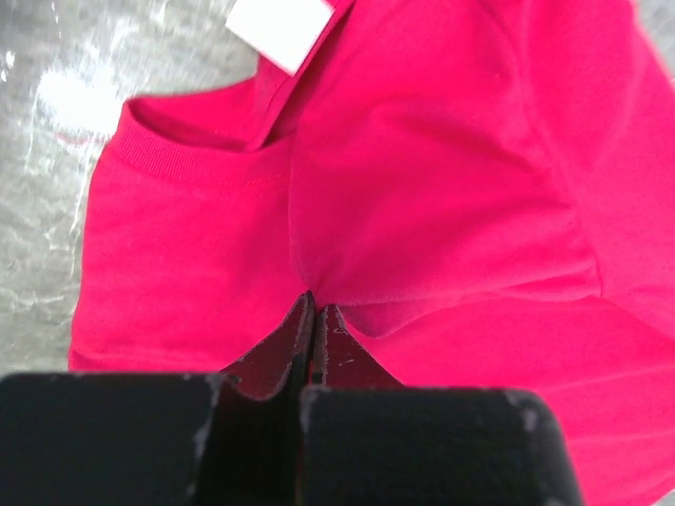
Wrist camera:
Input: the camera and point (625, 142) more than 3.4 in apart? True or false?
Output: True
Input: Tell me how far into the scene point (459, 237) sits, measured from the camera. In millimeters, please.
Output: Approx. 184 mm
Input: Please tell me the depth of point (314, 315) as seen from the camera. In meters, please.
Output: Approx. 0.125 m
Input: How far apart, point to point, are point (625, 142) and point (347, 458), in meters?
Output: Approx. 0.234 m
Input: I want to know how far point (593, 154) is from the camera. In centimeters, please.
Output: Approx. 19.8 cm
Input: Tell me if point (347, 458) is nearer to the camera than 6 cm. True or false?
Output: True
